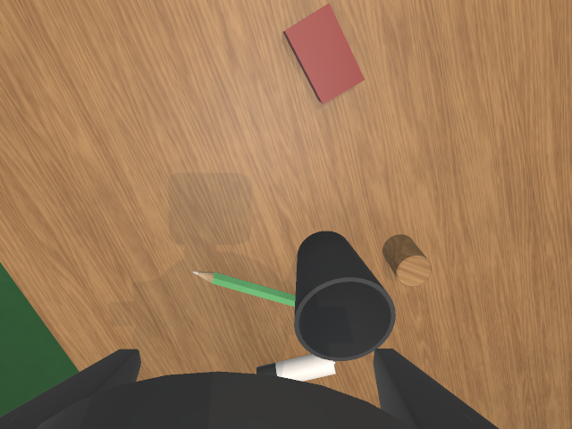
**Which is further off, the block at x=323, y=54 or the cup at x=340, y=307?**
the cup

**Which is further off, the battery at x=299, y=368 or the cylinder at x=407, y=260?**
the battery

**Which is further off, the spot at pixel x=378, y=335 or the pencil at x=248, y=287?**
the pencil at x=248, y=287

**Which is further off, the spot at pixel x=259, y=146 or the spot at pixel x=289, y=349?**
the spot at pixel x=289, y=349

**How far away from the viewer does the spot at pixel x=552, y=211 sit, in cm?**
33.0 cm

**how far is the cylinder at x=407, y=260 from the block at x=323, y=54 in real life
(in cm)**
15.6 cm

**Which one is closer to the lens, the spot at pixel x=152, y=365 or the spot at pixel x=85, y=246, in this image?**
the spot at pixel x=85, y=246

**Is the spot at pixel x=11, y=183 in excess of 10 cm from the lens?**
yes

